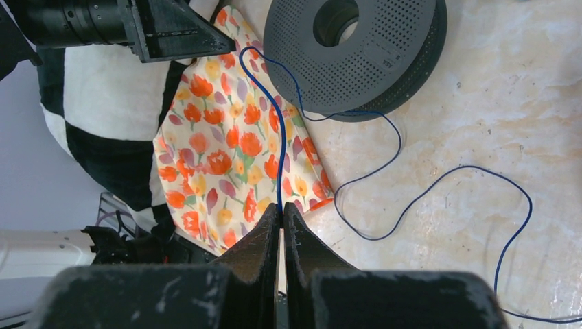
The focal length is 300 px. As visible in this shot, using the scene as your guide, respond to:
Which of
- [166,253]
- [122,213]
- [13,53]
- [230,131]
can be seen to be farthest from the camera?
[122,213]

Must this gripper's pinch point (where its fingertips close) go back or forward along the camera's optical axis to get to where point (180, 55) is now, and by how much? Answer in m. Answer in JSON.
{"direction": "forward", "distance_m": 0.145}

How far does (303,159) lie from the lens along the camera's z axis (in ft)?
1.261

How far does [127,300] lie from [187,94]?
0.507 metres

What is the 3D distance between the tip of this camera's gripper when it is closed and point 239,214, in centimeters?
32.6

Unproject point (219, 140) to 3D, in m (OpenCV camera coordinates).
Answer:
(-0.115, -0.043, 0.480)

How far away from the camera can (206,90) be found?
19.82 inches

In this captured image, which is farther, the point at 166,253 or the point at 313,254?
the point at 166,253

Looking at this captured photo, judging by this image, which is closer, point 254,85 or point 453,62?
point 453,62

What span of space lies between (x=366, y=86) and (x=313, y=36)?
0.091 metres

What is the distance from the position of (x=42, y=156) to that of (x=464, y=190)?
32.67 inches

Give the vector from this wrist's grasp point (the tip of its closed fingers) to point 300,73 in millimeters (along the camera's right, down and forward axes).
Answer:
(15, -126, 189)

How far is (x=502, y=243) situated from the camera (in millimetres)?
278

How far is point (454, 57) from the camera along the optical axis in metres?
0.306

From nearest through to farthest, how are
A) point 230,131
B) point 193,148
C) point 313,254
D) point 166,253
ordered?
point 313,254
point 193,148
point 230,131
point 166,253

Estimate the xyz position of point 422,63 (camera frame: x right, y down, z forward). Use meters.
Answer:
(0.126, -0.099, 0.284)

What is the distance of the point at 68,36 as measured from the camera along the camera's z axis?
0.304 metres

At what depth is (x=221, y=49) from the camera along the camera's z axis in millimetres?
304

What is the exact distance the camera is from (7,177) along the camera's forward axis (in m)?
0.627

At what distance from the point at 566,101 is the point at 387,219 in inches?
7.67

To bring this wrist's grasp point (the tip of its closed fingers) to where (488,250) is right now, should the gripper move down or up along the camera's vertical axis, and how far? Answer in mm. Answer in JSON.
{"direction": "down", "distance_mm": 61}

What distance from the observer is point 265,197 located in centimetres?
42.7

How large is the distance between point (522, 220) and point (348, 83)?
207mm

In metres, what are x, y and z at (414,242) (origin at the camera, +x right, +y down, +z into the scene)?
(0.135, 0.083, 0.323)

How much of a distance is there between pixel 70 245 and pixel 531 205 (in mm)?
581

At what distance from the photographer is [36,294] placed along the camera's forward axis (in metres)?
0.710

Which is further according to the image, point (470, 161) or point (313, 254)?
point (470, 161)
